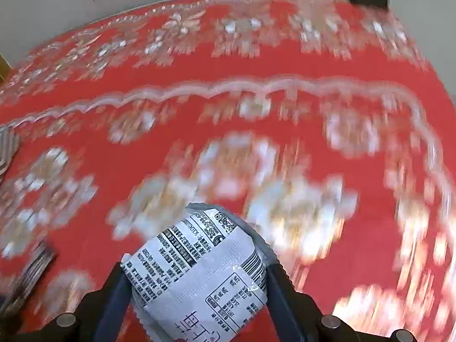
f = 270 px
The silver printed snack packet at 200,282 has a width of 7 centimeters.
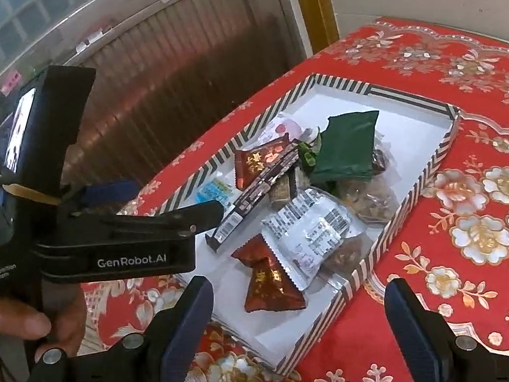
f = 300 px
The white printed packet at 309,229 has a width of 6 centimeters.
